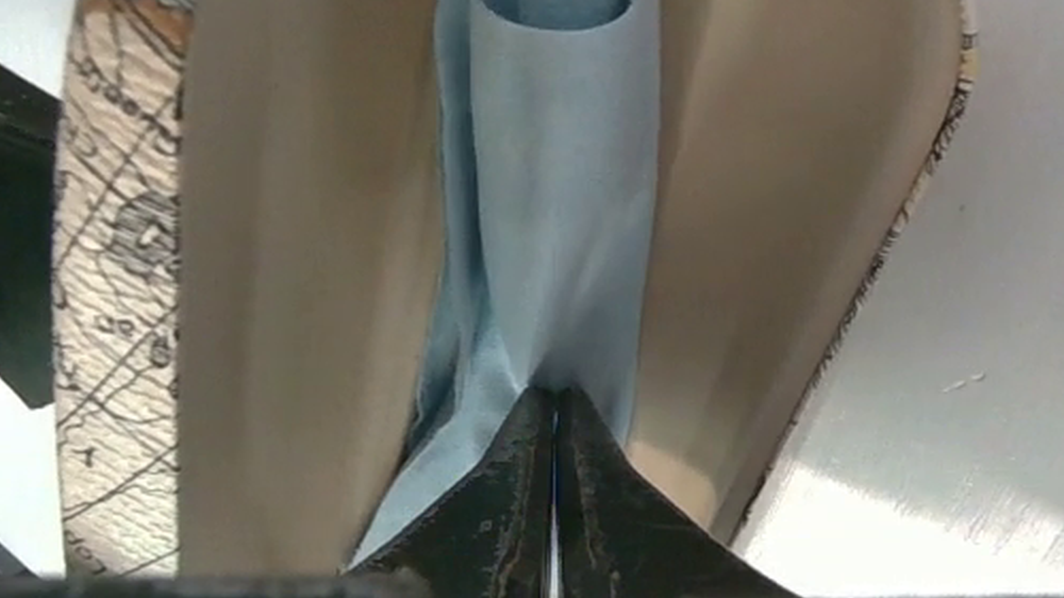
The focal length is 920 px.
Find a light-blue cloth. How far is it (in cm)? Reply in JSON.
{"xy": [545, 3], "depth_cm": 10.9}
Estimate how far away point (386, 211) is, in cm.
11.4
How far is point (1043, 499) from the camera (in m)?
0.122
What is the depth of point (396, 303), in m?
0.127
